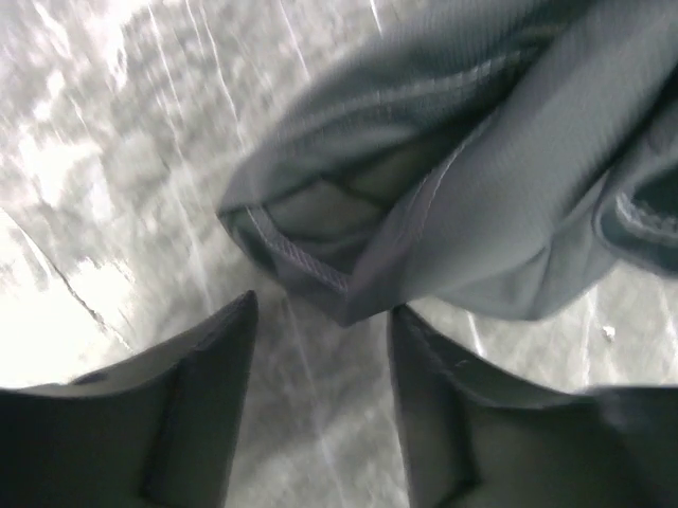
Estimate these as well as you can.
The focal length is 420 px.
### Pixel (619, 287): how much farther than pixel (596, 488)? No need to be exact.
Pixel (619, 287) is 19 cm farther back.

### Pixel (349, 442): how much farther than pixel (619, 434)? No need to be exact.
Pixel (349, 442) is 14 cm farther back.

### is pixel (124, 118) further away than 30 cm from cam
no

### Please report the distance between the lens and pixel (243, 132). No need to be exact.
Around 16 cm.

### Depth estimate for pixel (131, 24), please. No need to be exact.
Looks like 15 cm.

